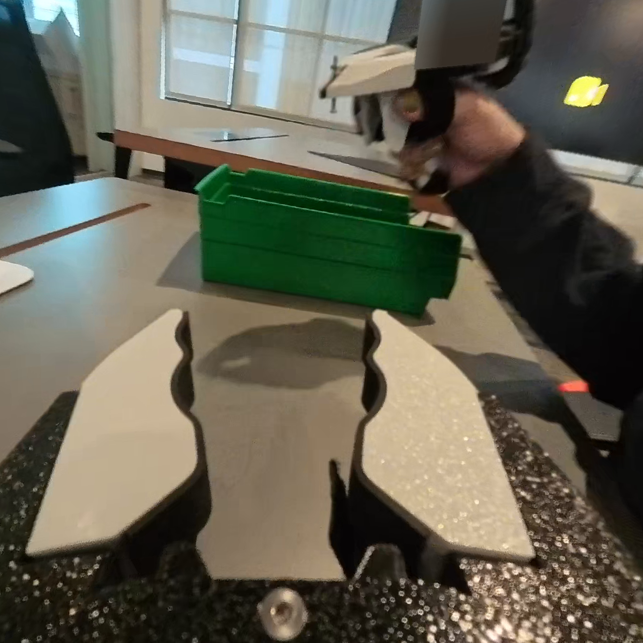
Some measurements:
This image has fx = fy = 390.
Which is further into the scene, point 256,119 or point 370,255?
point 256,119
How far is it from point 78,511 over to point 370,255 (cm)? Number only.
40.2
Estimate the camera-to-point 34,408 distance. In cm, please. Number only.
22.5
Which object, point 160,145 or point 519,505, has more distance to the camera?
point 160,145
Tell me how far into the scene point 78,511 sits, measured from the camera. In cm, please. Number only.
5.9
